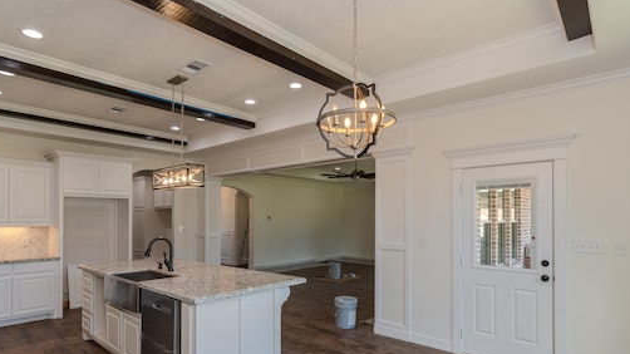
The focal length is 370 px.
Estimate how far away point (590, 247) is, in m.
3.334
